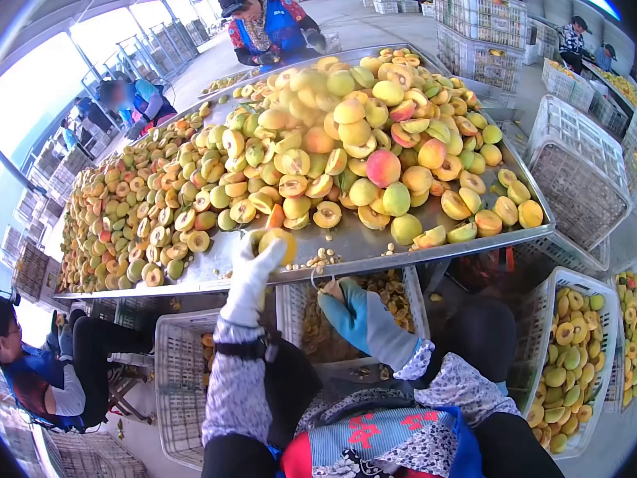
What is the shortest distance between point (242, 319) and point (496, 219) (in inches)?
19.02

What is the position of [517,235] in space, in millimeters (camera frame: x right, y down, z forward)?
(372, -10, 345)

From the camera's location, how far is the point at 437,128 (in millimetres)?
408

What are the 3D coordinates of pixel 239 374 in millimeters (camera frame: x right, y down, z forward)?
(-115, 195, 301)

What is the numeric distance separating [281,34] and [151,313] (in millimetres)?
1608

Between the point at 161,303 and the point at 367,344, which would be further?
the point at 161,303

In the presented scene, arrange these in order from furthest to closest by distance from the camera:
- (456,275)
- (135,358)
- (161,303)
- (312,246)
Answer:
(161,303)
(135,358)
(456,275)
(312,246)

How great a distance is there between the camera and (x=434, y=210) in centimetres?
47.8

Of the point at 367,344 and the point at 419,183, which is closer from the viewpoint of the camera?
the point at 367,344

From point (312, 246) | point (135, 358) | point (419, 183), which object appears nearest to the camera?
point (419, 183)

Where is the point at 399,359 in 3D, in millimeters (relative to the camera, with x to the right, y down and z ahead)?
(107, 159, 283)

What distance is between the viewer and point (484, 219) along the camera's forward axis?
380 mm

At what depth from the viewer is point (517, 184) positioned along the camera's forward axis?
1.299 ft

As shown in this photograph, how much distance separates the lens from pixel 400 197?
0.43 m

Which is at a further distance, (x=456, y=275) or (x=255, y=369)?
(x=456, y=275)

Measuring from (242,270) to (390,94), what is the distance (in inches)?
17.15

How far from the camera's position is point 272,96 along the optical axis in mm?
538

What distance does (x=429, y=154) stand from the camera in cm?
42.0

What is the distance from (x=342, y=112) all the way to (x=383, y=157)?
0.12 meters

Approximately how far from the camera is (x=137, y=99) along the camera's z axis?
1.19 metres

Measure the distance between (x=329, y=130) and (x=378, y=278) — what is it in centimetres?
47.5

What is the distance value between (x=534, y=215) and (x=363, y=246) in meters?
0.38

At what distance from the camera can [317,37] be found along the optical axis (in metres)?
0.94
